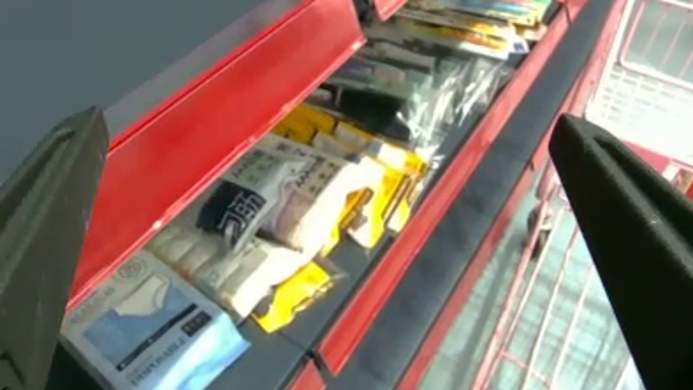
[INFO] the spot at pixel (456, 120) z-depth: 84.6cm
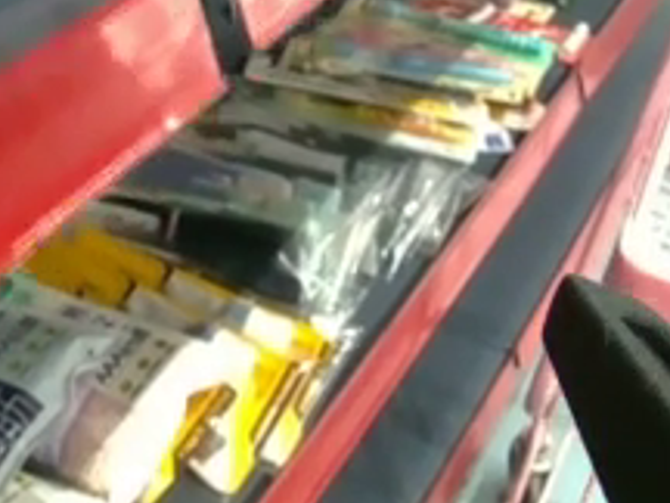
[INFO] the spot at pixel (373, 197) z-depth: 86.0cm
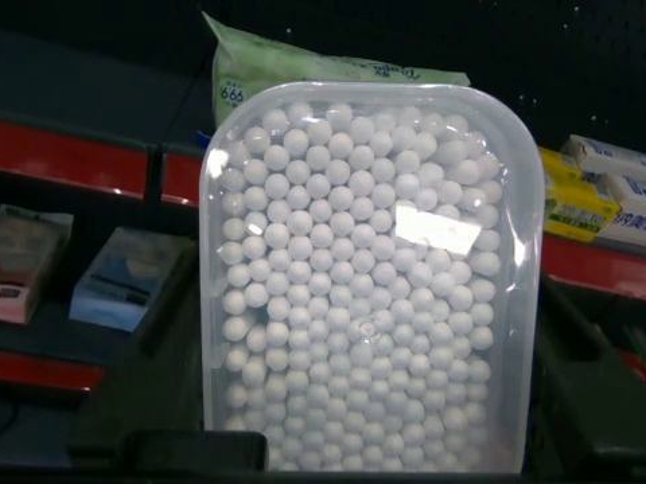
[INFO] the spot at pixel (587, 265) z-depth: 40.1cm
